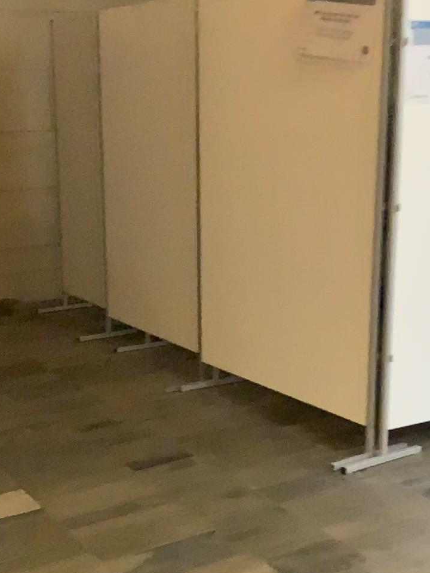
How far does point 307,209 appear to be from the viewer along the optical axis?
13.3ft

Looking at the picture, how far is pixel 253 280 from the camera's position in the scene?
4470mm

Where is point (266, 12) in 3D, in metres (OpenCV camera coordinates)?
(0.22, -1.17, 4.15)

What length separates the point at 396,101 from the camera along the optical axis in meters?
3.63

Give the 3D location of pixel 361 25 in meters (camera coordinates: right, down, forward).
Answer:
(0.55, -0.99, 3.72)

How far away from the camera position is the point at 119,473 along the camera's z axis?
3765mm

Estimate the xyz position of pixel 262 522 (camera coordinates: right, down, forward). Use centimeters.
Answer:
(17, 84, 336)

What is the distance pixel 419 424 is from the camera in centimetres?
411

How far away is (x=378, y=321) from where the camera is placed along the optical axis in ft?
12.5

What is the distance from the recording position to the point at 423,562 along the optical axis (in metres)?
3.07

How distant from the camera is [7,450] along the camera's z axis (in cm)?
398

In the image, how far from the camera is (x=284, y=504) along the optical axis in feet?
11.5
